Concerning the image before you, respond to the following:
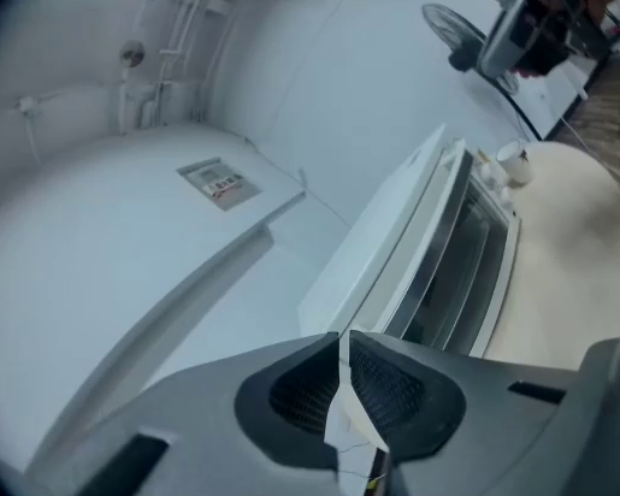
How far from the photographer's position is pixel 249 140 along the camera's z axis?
1781 millimetres

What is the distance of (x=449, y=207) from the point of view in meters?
0.186

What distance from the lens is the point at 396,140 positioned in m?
1.233

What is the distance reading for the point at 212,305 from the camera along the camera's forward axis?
0.934 meters

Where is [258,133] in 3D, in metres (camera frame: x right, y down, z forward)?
(-0.569, -1.190, 1.702)

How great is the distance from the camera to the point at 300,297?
1.224 meters

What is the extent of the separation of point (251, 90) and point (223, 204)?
1.287 metres

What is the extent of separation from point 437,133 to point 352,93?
1.417m

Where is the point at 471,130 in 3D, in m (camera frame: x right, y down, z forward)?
(1.222, -0.924, 0.921)

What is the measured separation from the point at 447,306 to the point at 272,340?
3.098 feet

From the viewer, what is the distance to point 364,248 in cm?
23.6

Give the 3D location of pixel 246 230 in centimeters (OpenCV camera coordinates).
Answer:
(-41.9, -11.2, 117.6)

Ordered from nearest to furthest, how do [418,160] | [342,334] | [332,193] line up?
[342,334] → [418,160] → [332,193]

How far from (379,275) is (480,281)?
251mm

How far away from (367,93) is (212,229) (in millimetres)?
1526

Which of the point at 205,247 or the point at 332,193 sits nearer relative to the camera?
the point at 205,247

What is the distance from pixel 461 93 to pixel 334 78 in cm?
103.3

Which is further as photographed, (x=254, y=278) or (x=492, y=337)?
(x=254, y=278)

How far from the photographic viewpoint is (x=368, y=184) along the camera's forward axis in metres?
1.525

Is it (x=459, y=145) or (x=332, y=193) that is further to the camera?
(x=332, y=193)

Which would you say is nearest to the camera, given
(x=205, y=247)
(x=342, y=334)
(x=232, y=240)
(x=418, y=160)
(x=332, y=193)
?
(x=342, y=334)

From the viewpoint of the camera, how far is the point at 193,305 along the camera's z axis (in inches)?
34.79

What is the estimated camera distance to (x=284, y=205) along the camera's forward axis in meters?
1.550
